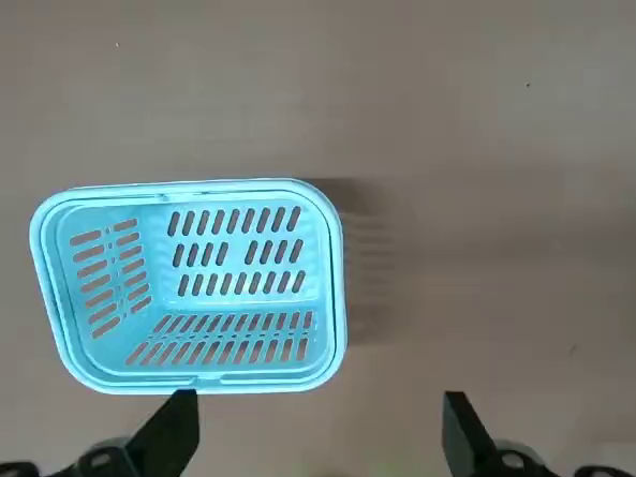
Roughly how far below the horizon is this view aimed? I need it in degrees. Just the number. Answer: 76
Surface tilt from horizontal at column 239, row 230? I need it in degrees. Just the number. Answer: 3
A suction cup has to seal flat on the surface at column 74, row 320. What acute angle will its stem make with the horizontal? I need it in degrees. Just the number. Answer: 12
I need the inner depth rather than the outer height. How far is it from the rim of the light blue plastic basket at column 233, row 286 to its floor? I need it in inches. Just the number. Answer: 7.1
